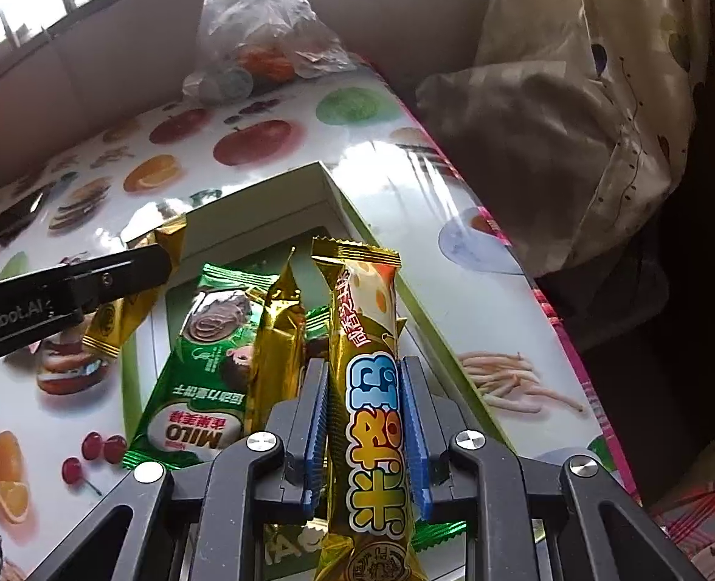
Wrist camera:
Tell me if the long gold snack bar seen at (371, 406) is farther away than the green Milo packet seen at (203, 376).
no

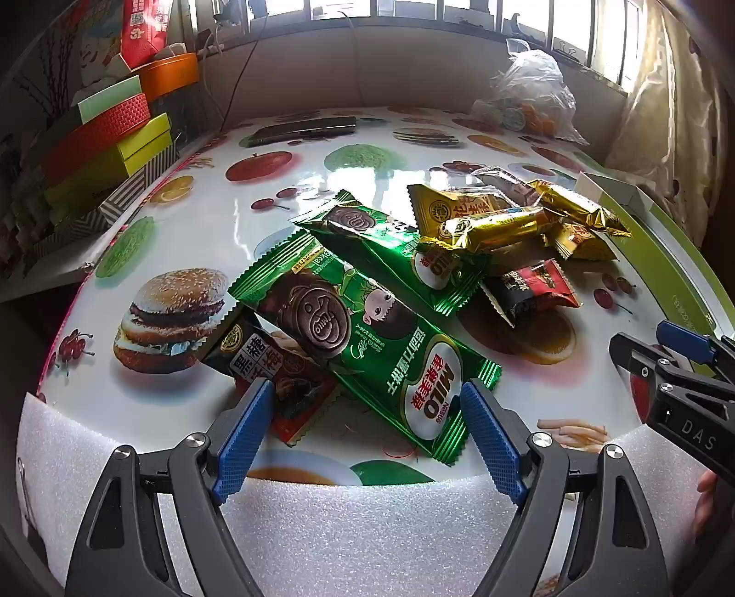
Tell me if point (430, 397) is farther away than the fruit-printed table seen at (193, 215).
no

